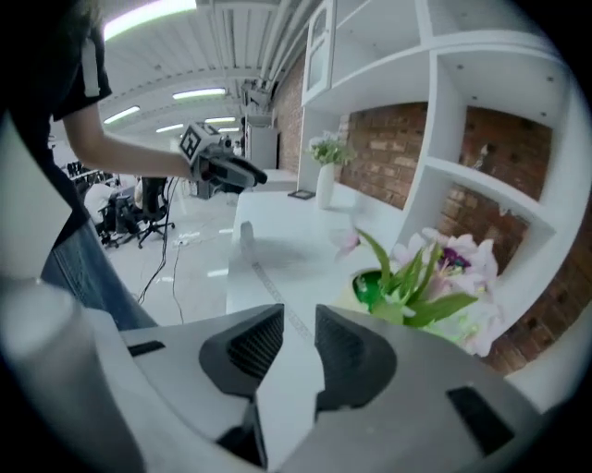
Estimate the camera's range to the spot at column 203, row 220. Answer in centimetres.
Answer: Around 194.3 centimetres.
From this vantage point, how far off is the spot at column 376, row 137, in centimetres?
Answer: Around 56.3 centimetres.
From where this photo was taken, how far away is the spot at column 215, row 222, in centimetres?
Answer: Around 191.8 centimetres.
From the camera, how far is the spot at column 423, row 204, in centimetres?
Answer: Around 24.9 centimetres.
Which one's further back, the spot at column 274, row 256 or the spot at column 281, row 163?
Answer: The spot at column 281, row 163.
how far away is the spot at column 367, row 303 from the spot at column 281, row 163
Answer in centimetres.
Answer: Around 269.4 centimetres.
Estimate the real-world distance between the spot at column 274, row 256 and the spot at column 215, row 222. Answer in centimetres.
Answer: Around 202.8 centimetres.
